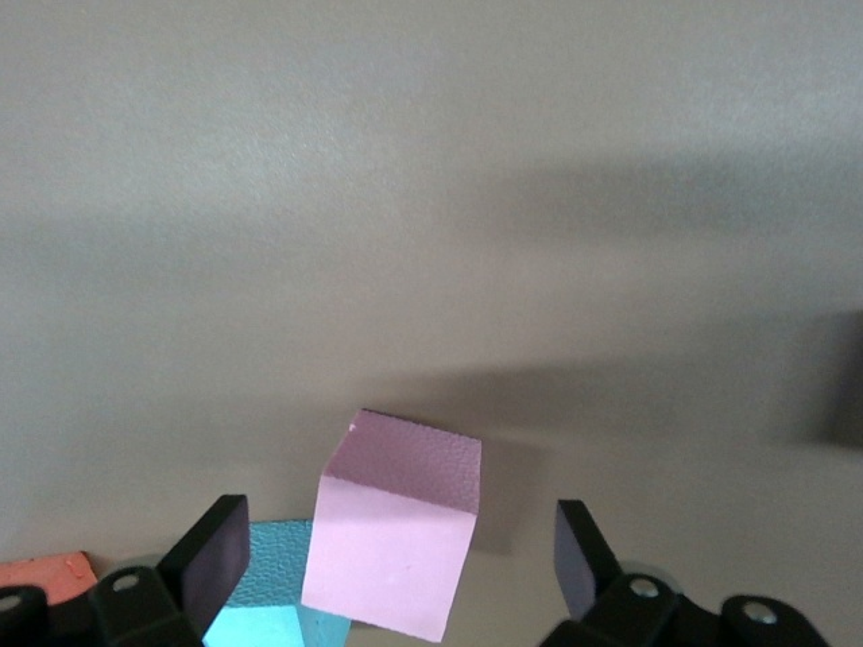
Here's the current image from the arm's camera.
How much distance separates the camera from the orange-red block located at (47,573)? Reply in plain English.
I'd estimate 0.272m.
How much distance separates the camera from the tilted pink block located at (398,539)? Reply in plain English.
I'd estimate 0.196m.
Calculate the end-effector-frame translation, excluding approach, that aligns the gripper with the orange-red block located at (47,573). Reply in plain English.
Correction is 0.194m to the left and 0.075m down.
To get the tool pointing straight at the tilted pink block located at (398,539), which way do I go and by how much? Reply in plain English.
0.004m to the left and 0.020m down, then it's aligned.
